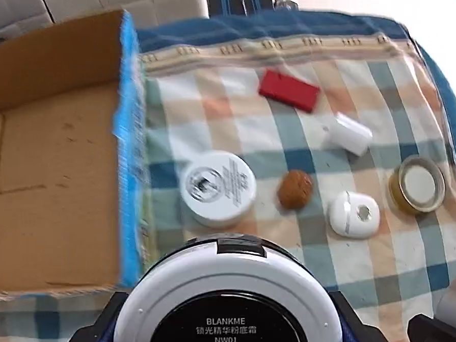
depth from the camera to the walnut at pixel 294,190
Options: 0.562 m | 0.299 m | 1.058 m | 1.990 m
0.299 m
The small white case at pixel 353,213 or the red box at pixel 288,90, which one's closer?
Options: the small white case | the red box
the small white case
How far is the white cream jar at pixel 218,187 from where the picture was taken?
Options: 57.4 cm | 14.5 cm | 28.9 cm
28.9 cm
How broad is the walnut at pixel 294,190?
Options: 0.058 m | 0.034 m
0.034 m
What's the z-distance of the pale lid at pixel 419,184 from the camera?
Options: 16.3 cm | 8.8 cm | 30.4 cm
30.4 cm
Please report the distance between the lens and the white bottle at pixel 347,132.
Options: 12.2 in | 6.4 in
12.2 in
